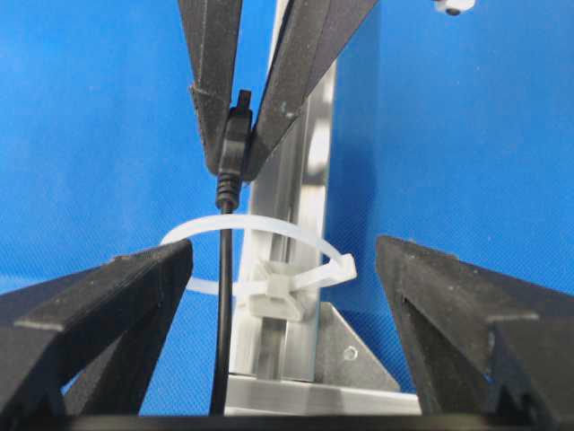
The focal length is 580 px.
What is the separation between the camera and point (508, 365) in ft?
0.254

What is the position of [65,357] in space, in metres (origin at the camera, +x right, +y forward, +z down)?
(-0.031, 0.081, 0.019)

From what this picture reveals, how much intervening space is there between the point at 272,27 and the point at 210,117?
0.151 metres

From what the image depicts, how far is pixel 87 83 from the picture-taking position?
0.280 metres

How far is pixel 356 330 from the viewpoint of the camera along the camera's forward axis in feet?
0.746

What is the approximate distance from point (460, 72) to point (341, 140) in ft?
0.238

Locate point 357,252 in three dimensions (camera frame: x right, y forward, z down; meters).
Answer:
(0.031, 0.242, 0.012)

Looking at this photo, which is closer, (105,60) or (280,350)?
(280,350)

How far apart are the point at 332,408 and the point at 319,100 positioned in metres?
0.124

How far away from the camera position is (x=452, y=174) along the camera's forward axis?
0.260 m

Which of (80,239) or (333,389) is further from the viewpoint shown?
(80,239)

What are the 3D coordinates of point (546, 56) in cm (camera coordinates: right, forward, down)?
(13.1, 29.1, -8.4)

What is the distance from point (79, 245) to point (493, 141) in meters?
0.189

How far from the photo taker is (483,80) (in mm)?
283

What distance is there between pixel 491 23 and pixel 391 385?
0.201m

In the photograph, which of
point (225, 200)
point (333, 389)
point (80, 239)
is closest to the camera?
point (225, 200)

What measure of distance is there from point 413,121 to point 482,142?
0.107 feet

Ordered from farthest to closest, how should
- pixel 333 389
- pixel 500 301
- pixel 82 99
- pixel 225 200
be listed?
1. pixel 82 99
2. pixel 333 389
3. pixel 225 200
4. pixel 500 301

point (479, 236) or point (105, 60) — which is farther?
point (105, 60)

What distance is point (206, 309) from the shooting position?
231mm

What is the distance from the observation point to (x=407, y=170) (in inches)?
10.26

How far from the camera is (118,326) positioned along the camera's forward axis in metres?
0.102

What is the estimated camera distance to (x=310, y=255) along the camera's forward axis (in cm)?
21.0
